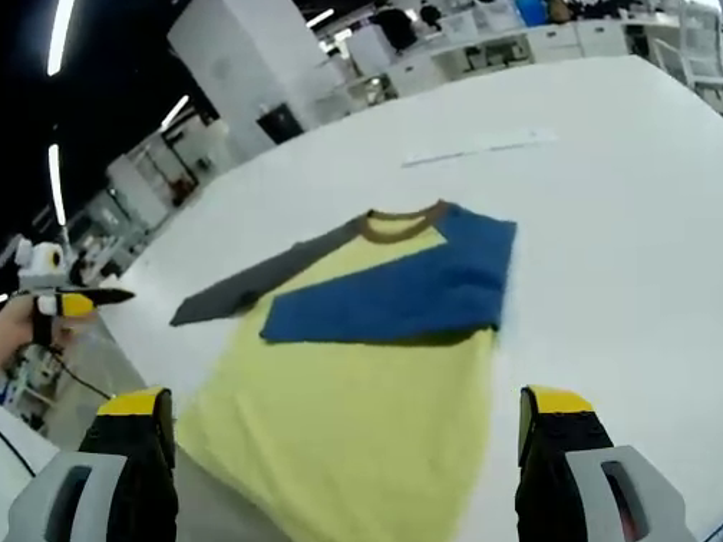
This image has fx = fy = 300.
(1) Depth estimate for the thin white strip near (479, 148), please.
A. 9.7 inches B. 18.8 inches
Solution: B
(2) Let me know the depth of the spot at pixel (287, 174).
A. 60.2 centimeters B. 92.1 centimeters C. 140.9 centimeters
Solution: B
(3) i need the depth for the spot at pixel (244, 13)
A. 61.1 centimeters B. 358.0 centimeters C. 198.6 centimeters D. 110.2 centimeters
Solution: C
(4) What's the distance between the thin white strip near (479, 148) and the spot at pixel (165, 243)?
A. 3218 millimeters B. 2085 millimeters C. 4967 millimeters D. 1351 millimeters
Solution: D
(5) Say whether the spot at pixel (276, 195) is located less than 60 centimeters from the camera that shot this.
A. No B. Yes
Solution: A
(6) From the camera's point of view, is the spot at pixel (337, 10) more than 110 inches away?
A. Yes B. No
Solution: A
